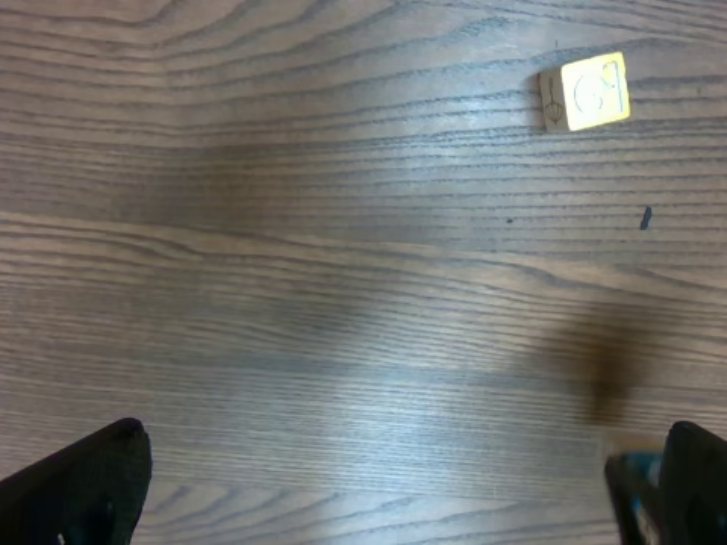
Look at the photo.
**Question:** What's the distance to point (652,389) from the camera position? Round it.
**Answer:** 29 cm

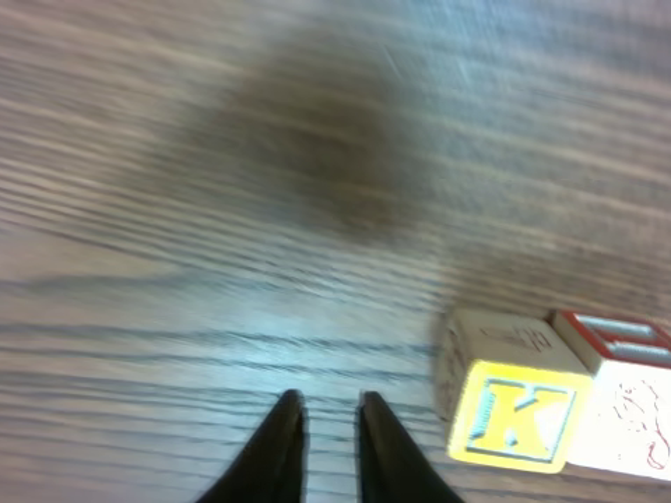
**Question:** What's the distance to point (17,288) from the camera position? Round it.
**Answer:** 14 cm

